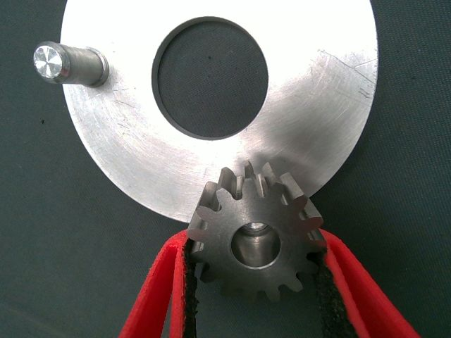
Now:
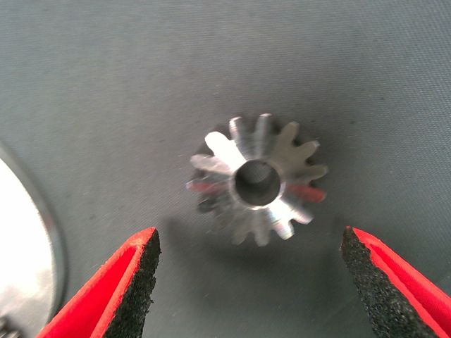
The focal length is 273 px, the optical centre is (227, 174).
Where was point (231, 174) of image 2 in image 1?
moved
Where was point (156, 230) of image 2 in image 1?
on the gripper
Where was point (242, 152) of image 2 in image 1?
moved
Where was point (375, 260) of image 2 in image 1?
on the gripper
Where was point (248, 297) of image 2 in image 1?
out of view
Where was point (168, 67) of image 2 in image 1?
out of view
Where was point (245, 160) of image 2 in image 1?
moved
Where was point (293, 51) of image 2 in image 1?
out of view
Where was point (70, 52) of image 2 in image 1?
out of view
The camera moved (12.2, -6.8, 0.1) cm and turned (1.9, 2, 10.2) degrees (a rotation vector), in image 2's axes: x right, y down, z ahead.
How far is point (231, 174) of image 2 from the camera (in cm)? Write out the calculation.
In image 1: it moved, so can't triangulate
Depth ≈ 8.4 cm
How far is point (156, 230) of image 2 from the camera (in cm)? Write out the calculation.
In image 1: it moves with the camera, so can't triangulate
Depth ≈ 9.6 cm
